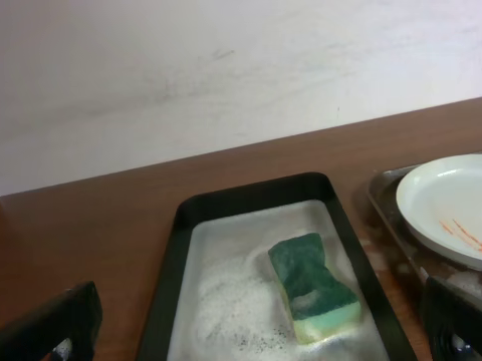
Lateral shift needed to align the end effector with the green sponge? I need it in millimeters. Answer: About 44 mm right, I think.
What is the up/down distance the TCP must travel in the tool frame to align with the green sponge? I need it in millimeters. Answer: Jog 121 mm down.
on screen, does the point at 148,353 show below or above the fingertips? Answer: The point at 148,353 appears below the fingertips in the picture.
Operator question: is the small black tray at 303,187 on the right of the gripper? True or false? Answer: True.
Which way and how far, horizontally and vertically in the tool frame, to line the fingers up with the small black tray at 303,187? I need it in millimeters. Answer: Move the gripper 50 mm right and 115 mm down.
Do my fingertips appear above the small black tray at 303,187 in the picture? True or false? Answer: False.
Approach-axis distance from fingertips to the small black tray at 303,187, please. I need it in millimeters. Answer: 293 mm or so.
